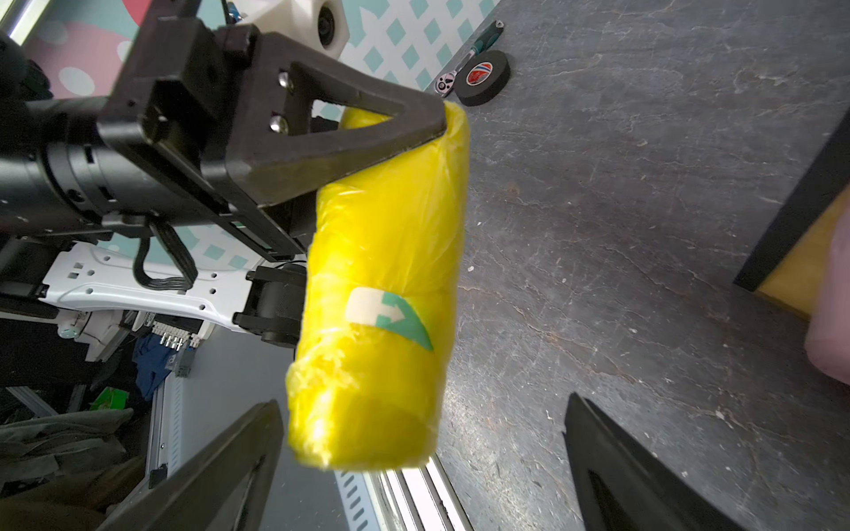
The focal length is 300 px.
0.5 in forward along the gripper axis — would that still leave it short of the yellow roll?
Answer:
Yes.
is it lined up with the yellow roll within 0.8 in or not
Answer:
No.
